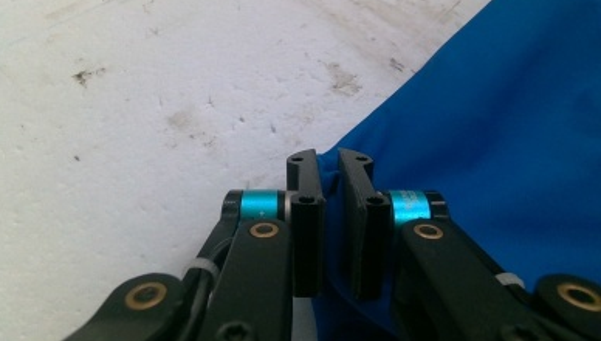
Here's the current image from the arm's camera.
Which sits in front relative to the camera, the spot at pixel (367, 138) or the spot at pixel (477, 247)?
The spot at pixel (477, 247)
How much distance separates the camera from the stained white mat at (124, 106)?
140 millimetres
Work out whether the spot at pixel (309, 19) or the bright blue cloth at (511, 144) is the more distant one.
The spot at pixel (309, 19)
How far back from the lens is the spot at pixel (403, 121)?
135 millimetres
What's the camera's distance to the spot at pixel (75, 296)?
101 millimetres
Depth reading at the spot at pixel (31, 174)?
120 millimetres
